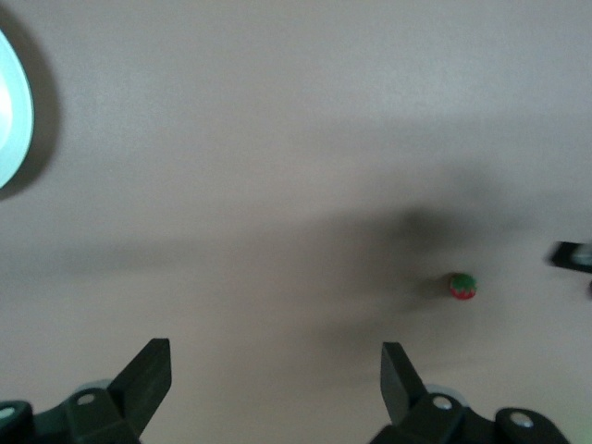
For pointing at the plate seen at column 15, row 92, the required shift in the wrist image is up.
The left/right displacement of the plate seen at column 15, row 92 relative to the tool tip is two hundred thirty-six millimetres to the left.
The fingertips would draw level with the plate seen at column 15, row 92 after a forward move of one hundred fifty-nine millimetres.
